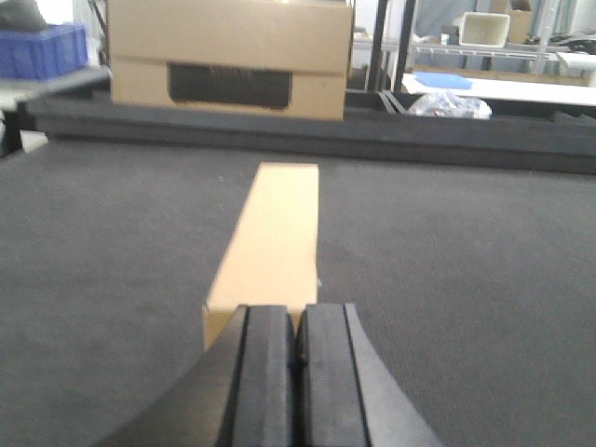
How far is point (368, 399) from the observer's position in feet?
0.277

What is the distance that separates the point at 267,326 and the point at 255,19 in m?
0.835

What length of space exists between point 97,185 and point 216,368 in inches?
27.12

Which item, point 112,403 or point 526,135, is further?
point 526,135

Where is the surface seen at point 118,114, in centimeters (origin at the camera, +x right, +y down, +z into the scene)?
(-32.6, -17.5, 89.3)

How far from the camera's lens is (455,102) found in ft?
5.306

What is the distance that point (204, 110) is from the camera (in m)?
0.886

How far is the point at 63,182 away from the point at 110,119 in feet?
0.716

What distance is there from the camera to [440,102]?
63.40 inches

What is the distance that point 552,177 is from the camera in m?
0.903

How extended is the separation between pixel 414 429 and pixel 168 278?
0.447m

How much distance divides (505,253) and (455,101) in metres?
1.146

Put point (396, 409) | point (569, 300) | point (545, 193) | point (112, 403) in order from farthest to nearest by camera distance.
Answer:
1. point (545, 193)
2. point (569, 300)
3. point (112, 403)
4. point (396, 409)

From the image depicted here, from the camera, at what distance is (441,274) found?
1.806ft

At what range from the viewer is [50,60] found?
1479 millimetres

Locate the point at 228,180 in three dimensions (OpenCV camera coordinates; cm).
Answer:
(-9.9, -4.1, 77.3)

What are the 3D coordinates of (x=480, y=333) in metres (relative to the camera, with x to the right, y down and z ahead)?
(0.188, 0.126, 0.453)

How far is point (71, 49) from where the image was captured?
5.352 feet

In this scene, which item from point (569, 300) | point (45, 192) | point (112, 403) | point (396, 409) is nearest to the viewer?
point (396, 409)

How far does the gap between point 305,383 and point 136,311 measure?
0.390 metres

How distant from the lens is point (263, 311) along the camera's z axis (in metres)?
0.120

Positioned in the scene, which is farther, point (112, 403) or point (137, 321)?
point (137, 321)
